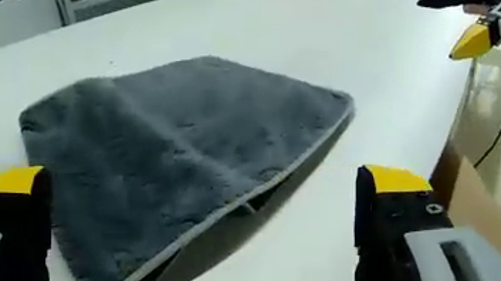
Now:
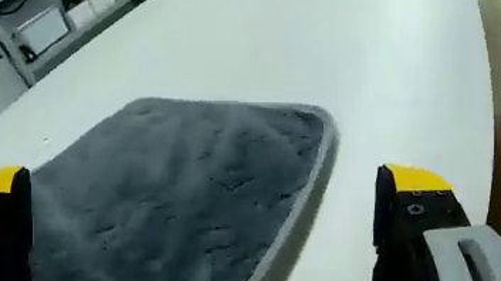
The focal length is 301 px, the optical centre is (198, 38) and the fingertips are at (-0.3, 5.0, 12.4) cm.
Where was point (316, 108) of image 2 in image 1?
[345, 94]
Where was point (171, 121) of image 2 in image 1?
[236, 75]
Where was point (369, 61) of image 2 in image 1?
[383, 83]
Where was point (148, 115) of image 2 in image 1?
[219, 68]
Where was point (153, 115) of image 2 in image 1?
[223, 69]
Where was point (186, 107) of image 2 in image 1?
[249, 70]
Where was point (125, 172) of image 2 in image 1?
[202, 95]
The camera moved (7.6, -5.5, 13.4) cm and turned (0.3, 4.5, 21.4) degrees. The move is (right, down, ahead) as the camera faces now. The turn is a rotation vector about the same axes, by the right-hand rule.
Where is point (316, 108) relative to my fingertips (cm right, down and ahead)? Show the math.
Match in image 1: (345, 94)
Lens distortion: too large to triangulate
Estimated depth ≈ 23.2 cm
Right of the camera ≈ 9.9 cm
Down from the camera ≈ 5.9 cm
Offset = (right, down, depth) - fingertips = (9.9, 5.9, 23.2) - (-0.3, 5.0, 12.4) = (10.2, 0.9, 10.8) cm
Between the fingers? no
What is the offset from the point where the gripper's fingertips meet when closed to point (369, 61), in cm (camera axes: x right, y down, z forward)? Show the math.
Match in image 1: (383, 83)
Lens distortion: too large to triangulate
Estimated depth ≈ 25.7 cm
Right of the camera ≈ 16.6 cm
Down from the camera ≈ 2.3 cm
Offset = (right, down, depth) - fingertips = (16.6, 2.3, 25.7) - (-0.3, 5.0, 12.4) = (16.9, -2.7, 13.3) cm
Between the fingers? no
